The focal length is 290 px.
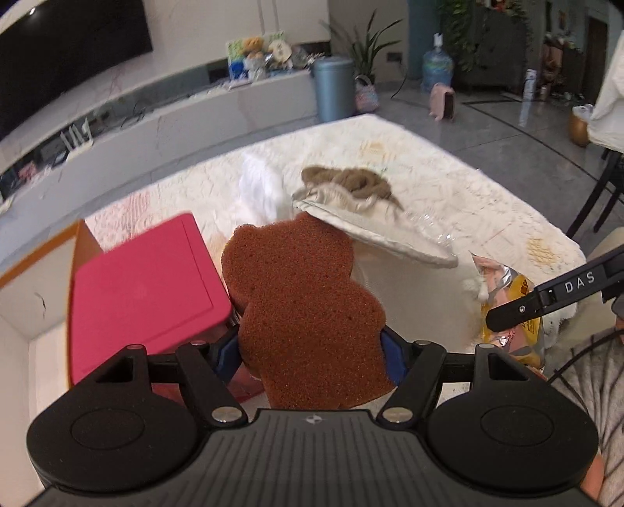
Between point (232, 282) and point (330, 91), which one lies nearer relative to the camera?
point (232, 282)

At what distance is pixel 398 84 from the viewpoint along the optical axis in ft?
6.876

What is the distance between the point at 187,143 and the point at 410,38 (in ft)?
6.505

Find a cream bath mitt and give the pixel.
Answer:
(371, 230)

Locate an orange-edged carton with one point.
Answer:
(46, 249)

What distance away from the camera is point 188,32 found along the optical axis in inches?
47.71

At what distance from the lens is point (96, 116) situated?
1249mm

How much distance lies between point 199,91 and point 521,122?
2396 millimetres

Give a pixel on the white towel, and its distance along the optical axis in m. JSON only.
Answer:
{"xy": [410, 296], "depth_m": 0.281}

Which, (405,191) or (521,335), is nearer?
(521,335)

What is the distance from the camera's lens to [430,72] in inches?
76.25

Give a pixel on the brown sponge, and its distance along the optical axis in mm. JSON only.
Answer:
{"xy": [300, 307], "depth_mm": 127}

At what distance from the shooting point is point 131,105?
52.97 inches

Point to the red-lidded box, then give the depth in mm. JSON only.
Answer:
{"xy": [144, 288], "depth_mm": 163}

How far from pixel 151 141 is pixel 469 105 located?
231.4cm

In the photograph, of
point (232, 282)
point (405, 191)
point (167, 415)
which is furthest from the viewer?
point (405, 191)

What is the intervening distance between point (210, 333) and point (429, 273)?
0.776ft

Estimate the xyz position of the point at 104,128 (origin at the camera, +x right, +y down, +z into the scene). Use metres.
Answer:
(-1.287, -0.819, 1.316)

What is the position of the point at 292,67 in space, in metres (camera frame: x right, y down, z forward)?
(-0.131, -1.234, 1.563)

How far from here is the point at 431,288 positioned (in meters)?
0.285

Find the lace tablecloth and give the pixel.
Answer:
(468, 187)

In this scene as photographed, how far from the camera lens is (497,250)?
31.2cm

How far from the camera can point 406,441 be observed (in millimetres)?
53
